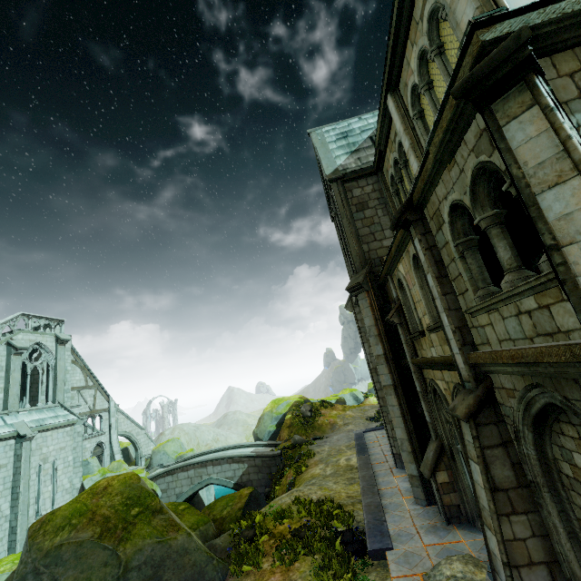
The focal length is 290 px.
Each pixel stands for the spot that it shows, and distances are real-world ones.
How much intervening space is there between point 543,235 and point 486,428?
3967mm

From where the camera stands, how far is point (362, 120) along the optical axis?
672 inches

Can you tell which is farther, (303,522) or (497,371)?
(303,522)

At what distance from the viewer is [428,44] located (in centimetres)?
724

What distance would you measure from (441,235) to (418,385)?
6217 mm

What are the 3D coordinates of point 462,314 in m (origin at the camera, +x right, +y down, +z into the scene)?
(3.42, 0.48, 5.77)

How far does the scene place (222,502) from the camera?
14297 mm

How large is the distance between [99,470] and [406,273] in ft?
88.5

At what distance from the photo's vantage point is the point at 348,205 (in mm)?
14086

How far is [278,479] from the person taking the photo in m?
19.8

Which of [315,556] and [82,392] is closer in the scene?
[315,556]

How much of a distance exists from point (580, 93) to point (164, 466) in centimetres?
3333

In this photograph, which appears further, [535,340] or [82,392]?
[82,392]

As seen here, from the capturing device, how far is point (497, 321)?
15.3 feet

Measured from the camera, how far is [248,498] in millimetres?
13781

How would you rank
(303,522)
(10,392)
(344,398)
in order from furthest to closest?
1. (344,398)
2. (10,392)
3. (303,522)

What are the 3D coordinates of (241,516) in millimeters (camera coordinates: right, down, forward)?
(-2084, 9501, 12234)

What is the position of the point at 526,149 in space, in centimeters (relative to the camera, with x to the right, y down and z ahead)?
(243, -145, 298)

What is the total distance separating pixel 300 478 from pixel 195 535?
820 cm

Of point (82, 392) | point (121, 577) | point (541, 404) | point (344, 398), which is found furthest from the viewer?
point (344, 398)

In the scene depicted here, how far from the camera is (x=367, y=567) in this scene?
809 centimetres

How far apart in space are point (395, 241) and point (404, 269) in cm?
104

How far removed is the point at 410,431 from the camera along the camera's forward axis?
434 inches
